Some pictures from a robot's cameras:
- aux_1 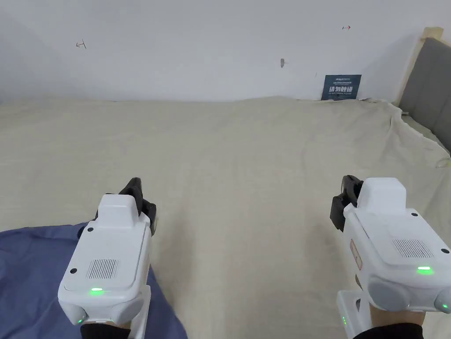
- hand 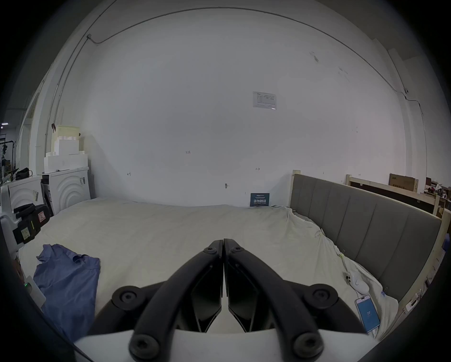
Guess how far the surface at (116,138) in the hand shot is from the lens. 1.092 m
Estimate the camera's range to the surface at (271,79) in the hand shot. 1.036 m
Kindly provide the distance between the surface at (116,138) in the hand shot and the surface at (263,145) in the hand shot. 1.505 m
